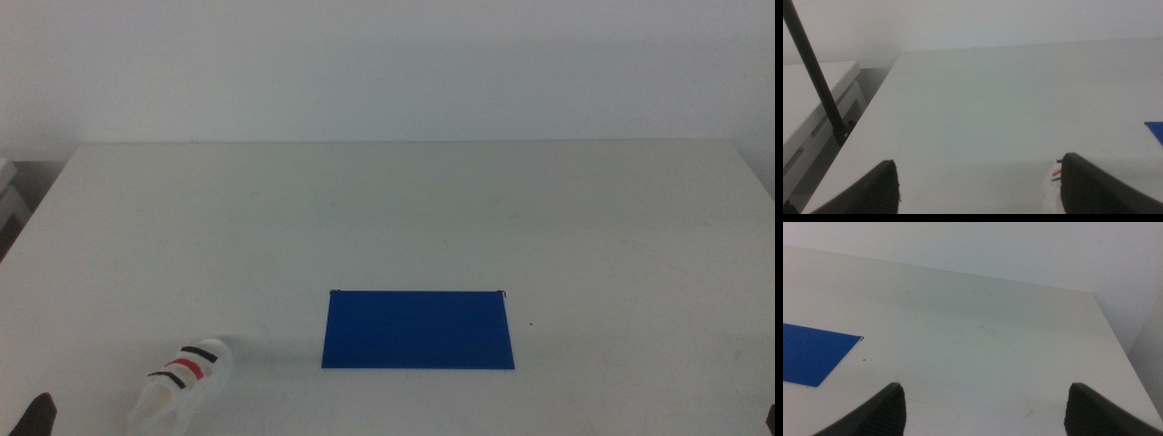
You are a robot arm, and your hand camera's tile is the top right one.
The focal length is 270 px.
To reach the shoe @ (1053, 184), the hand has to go right.
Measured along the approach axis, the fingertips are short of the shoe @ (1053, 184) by 0.132 metres.
